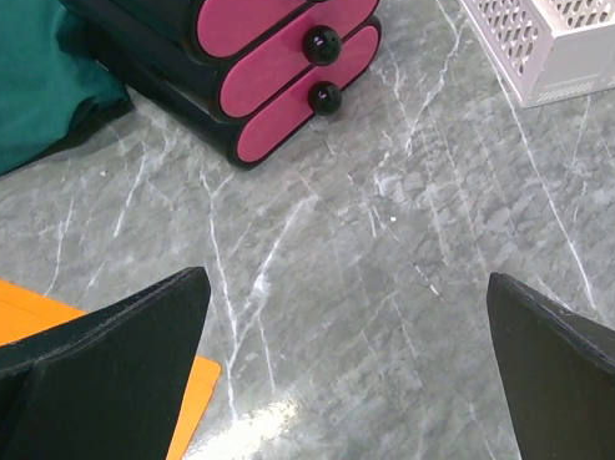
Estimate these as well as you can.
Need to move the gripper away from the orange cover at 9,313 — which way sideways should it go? right
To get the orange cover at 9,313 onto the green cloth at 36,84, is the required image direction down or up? up
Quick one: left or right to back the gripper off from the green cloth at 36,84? right
